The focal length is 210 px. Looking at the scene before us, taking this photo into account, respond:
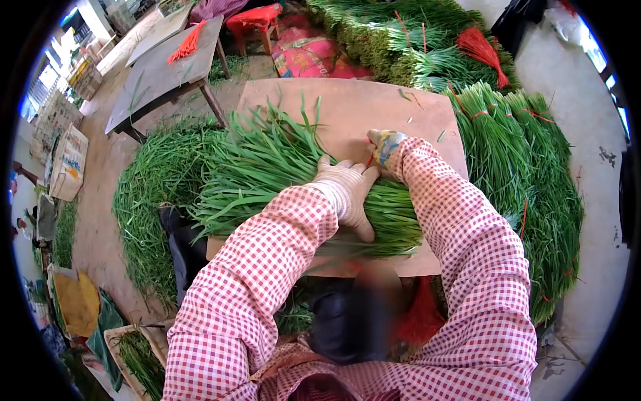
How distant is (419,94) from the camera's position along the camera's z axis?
18.58 inches

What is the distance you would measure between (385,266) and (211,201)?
35.8 centimetres

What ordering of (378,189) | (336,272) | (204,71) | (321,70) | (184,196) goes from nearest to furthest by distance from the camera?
(378,189), (336,272), (204,71), (184,196), (321,70)

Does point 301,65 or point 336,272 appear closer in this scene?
point 336,272

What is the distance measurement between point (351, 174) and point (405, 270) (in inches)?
8.73

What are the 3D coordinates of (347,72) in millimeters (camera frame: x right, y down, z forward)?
(135, -669, 964)

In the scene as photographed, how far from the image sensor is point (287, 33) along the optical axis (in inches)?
42.56

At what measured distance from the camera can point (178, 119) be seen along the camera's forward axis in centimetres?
95.1

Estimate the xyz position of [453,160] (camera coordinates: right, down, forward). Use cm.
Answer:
(31.9, -8.7, 42.0)

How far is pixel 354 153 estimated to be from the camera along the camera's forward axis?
0.426 meters

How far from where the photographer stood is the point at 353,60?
0.987 metres

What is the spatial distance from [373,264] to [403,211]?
5.02 inches

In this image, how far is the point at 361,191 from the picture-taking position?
313 millimetres

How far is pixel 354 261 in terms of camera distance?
1.213 ft

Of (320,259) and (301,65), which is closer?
(320,259)

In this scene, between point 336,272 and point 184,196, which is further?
point 184,196

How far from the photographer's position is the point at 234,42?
3.007ft

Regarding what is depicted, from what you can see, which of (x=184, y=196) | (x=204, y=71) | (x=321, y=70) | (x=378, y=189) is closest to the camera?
(x=378, y=189)

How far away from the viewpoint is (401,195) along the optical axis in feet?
1.050

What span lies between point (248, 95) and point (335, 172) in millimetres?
358

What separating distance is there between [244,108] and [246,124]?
0.060 metres

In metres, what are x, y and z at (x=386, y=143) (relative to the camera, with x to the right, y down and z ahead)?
(0.116, -0.095, 0.355)

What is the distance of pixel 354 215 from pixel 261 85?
43.6cm
